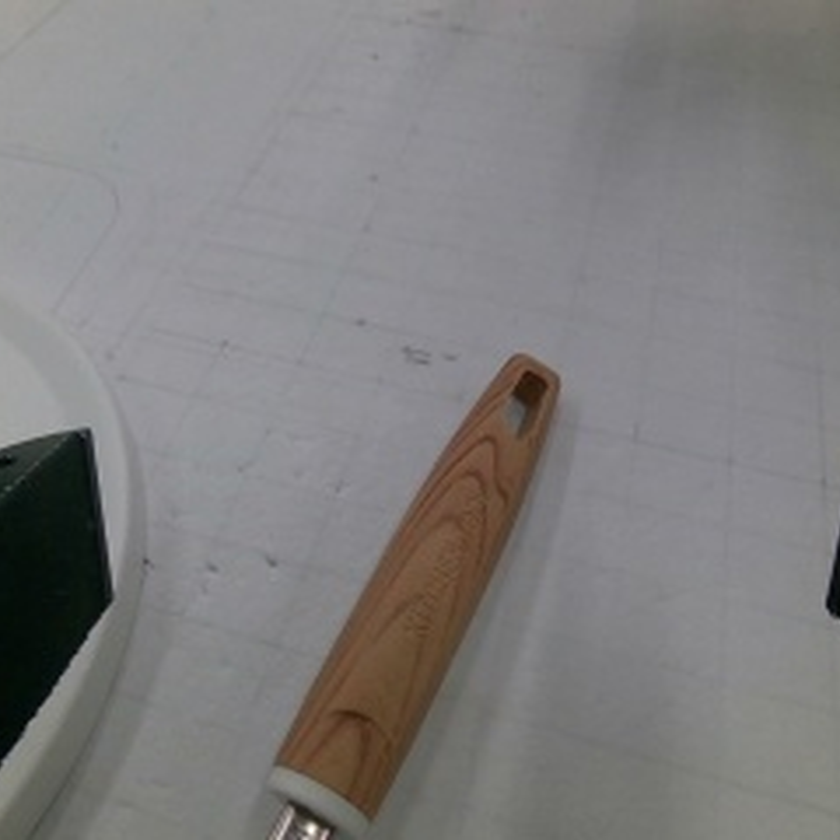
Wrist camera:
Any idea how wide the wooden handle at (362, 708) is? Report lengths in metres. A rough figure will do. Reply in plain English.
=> For the wooden handle at (362, 708), the width is 0.02 metres.
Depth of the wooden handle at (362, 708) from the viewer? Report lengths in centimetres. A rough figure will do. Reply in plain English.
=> The distance between the lens and the wooden handle at (362, 708) is 14 centimetres.
